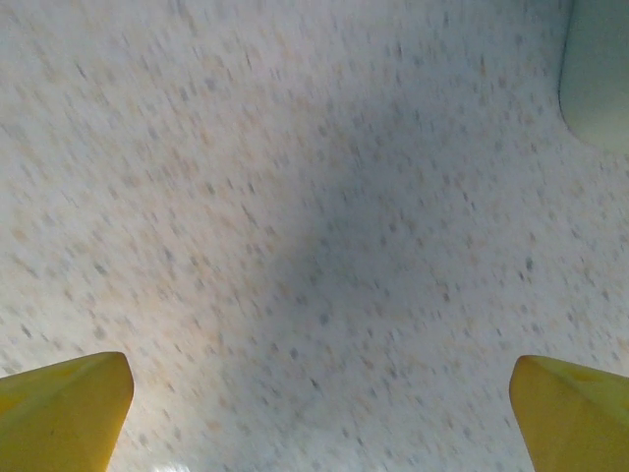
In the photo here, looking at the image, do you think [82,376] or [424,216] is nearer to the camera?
[82,376]

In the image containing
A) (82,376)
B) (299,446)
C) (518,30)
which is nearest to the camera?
(82,376)

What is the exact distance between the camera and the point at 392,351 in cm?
16.2

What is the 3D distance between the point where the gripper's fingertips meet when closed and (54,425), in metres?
0.054

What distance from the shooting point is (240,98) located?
166 millimetres

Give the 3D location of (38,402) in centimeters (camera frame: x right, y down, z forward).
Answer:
(-4.9, 3.0, 6.7)

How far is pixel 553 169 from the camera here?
0.569 ft

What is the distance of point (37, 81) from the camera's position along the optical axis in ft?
0.526

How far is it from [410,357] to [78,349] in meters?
0.136

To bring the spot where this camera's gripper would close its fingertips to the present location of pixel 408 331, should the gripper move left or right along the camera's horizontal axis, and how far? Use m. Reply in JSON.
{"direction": "right", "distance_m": 0.039}

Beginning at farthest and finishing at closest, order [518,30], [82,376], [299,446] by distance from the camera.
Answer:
[518,30] → [299,446] → [82,376]

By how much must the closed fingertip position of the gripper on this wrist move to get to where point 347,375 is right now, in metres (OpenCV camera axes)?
(0.012, 0.024, 0.066)

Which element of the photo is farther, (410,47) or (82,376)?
(410,47)

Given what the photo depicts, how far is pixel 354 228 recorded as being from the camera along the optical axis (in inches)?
6.47

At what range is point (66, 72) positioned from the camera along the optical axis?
161 millimetres

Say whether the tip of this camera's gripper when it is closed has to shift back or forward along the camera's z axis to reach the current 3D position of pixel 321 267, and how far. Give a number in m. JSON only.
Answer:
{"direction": "forward", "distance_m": 0.069}

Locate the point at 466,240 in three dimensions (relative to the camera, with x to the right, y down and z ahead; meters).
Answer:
(0.067, 0.002, 0.168)

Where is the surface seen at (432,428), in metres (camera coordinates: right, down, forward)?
(0.050, 0.081, 0.160)

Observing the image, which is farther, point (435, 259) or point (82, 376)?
point (435, 259)

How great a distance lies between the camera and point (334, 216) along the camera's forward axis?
0.164 m

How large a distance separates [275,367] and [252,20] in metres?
0.151

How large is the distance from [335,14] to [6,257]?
6.87 inches

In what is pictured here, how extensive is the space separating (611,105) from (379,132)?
94mm

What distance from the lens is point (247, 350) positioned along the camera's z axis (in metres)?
0.157

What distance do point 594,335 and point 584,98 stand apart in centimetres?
10.4

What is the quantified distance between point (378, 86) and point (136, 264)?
0.426 ft

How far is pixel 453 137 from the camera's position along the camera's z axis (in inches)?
6.75
